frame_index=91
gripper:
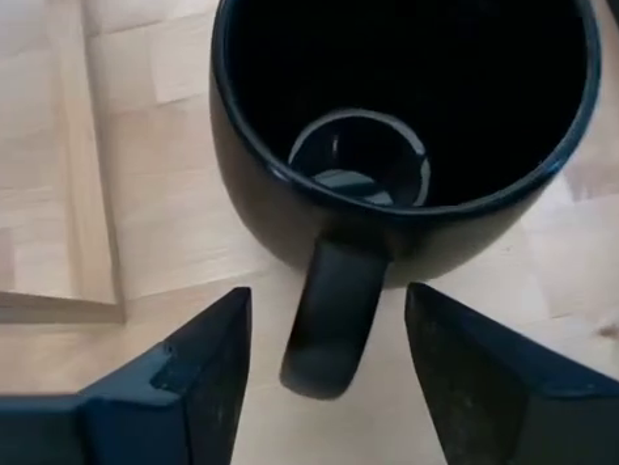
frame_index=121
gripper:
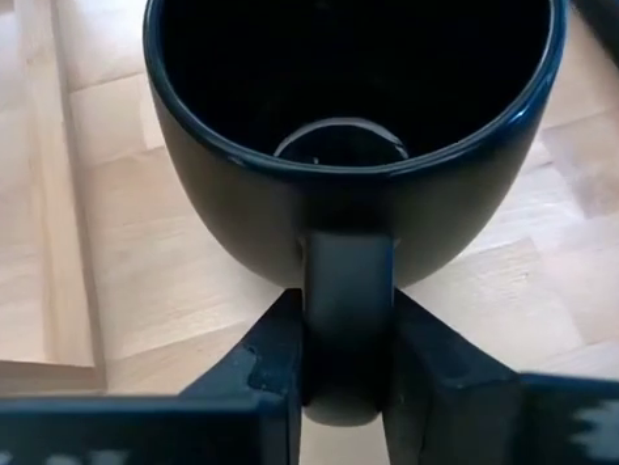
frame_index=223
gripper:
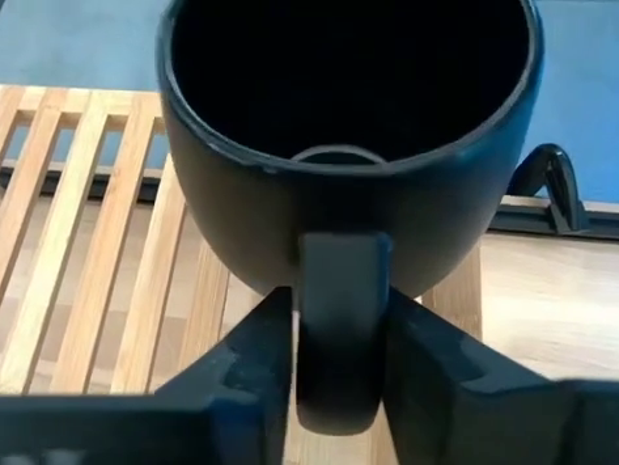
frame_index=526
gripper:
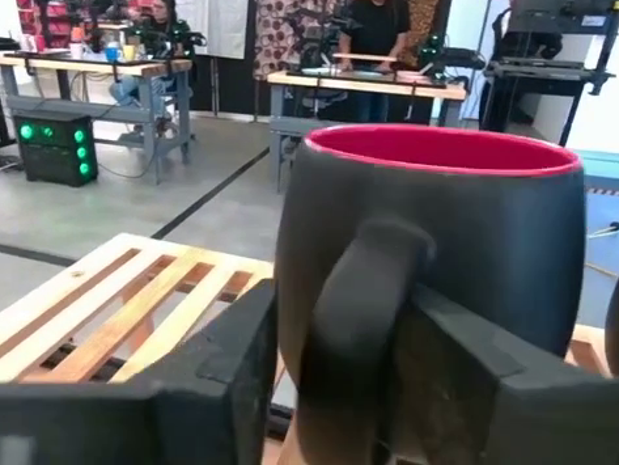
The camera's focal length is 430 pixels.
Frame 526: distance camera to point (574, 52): 305.1 cm
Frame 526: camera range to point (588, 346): 21.3 cm
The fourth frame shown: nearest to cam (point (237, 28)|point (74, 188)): point (74, 188)
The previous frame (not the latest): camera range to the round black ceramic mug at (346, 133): 15.7 cm
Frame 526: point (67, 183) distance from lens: 296.6 cm
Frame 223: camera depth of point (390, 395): 8.9 cm
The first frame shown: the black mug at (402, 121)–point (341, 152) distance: 2.6 cm
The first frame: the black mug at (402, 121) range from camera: 16.0 cm
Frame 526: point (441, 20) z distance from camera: 340.0 cm
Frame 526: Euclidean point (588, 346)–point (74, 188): 327.1 cm
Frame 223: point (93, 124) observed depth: 20.5 cm
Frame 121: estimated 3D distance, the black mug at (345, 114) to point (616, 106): 13.0 cm
